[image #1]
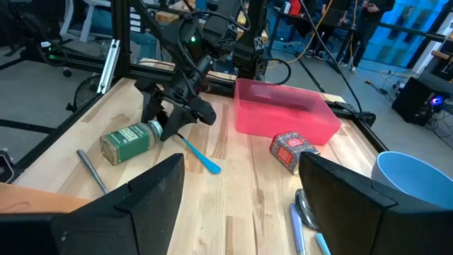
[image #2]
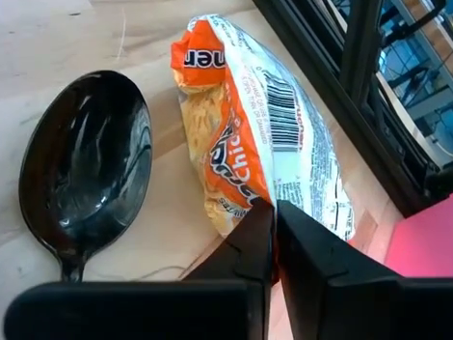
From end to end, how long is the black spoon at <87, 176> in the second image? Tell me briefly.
Estimated 64mm.
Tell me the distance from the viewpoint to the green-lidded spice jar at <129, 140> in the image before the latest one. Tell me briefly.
Somewhere near 389mm.
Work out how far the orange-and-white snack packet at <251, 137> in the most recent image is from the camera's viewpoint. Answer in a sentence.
It's about 108mm away.
